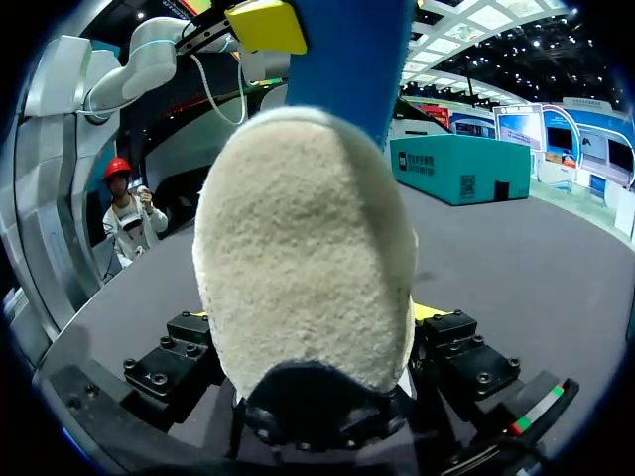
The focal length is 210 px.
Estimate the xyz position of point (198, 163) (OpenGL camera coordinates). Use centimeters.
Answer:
(-161.6, 87.7, -238.9)

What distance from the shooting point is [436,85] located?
4714 mm

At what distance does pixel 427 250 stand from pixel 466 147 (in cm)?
25.3

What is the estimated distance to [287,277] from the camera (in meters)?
0.04

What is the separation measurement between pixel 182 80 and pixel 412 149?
422.9 centimetres

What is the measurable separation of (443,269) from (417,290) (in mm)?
45

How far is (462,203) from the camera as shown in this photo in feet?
1.14

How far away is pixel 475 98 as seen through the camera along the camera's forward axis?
14.445 ft

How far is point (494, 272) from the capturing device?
0.502 ft

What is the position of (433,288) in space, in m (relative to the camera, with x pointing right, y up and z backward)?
(0.098, -0.051, -0.158)

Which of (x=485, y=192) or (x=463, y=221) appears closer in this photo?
(x=463, y=221)

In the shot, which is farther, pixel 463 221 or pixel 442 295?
pixel 463 221

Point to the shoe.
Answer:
(347, 59)

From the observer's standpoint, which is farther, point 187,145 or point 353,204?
point 187,145

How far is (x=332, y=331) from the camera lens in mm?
45

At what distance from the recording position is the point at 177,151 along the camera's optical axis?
2298 mm

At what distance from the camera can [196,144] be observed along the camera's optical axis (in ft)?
7.58

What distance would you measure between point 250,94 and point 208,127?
0.69 meters
